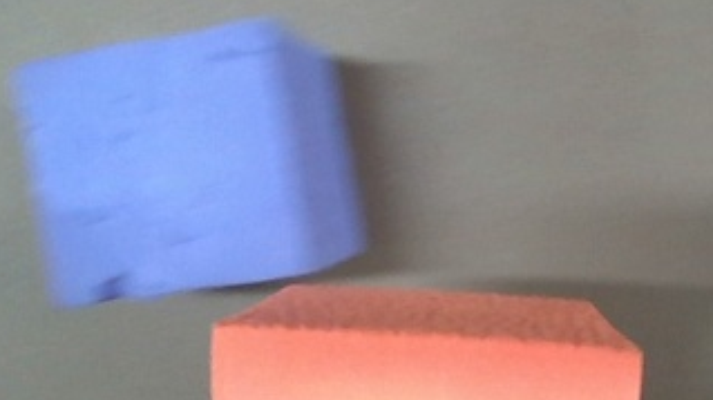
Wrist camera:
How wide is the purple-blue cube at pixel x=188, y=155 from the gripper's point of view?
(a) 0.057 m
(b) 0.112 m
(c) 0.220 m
a
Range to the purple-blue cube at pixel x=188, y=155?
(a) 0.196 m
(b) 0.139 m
a
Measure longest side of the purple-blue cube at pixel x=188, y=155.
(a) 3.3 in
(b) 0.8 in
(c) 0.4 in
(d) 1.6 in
a
